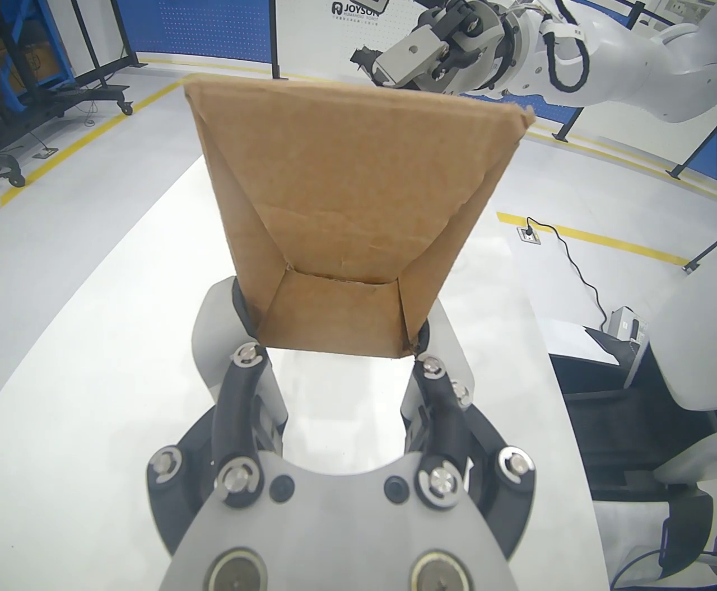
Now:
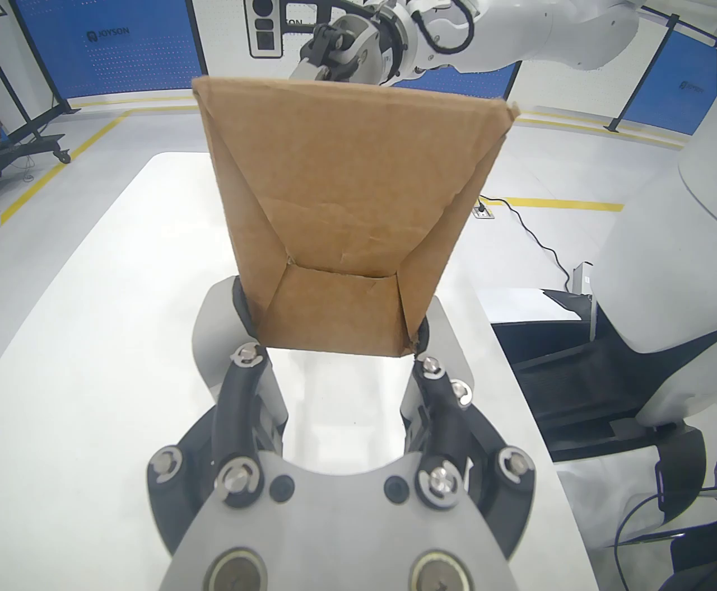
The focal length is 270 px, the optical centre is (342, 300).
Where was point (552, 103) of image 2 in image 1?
[618, 137]
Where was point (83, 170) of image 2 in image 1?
[143, 124]
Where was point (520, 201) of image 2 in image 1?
[569, 231]
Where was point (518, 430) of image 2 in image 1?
[564, 461]
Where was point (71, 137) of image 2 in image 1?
[135, 90]
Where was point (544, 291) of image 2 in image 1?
[586, 329]
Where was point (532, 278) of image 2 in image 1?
[570, 312]
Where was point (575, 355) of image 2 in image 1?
[607, 399]
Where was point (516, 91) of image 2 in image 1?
[580, 119]
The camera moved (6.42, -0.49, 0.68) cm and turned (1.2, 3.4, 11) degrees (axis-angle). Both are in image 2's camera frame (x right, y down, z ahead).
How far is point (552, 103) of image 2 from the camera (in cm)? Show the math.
Same point in image 1: (618, 137)
Lens distortion: too large to triangulate
Depth ≈ 268.5 cm
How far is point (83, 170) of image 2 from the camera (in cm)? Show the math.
Same point in image 1: (143, 124)
Lens distortion: too large to triangulate
Depth ≈ 171.3 cm
